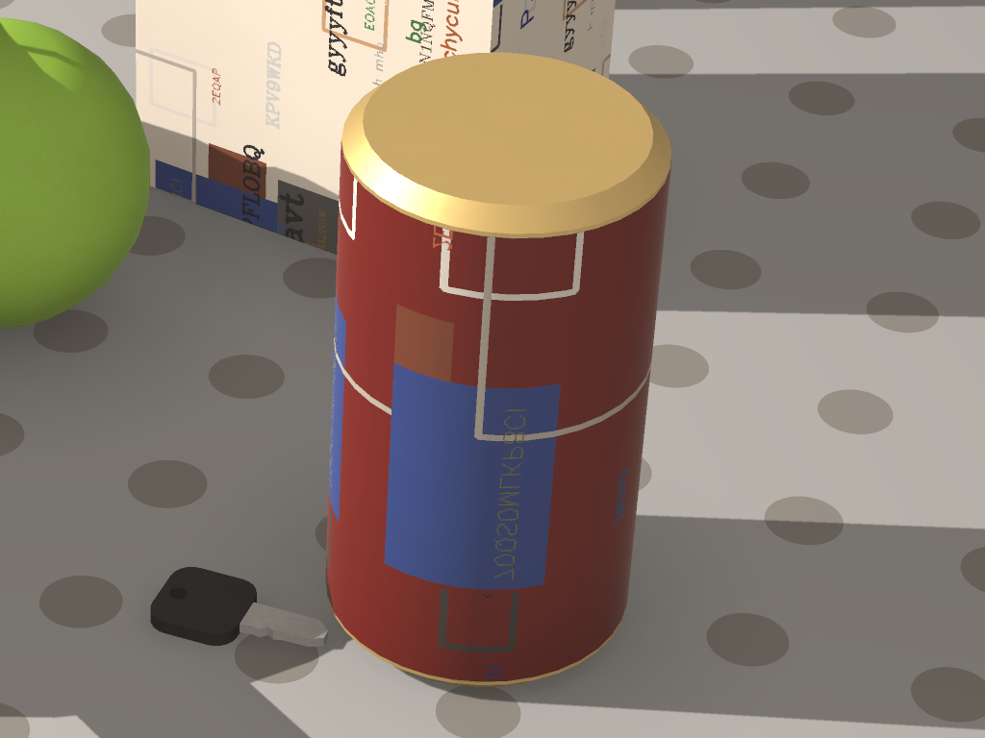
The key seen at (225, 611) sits 74.9 cm from the camera.
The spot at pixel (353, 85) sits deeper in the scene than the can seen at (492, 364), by 15.4 cm.
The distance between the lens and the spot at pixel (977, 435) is 82.3 cm.
